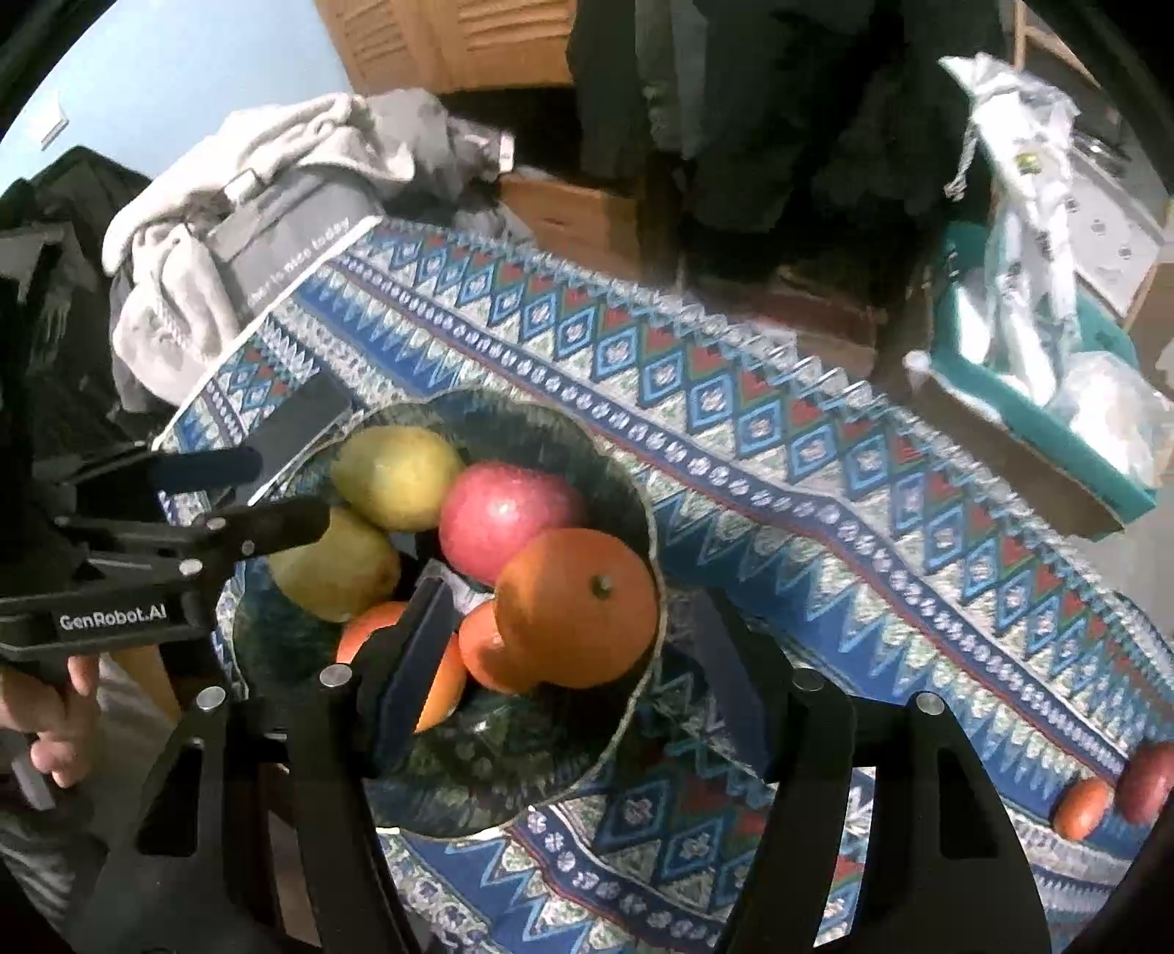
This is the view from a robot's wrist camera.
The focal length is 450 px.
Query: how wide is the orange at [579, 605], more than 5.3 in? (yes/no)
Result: No
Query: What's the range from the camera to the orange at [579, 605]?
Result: Around 0.155 m
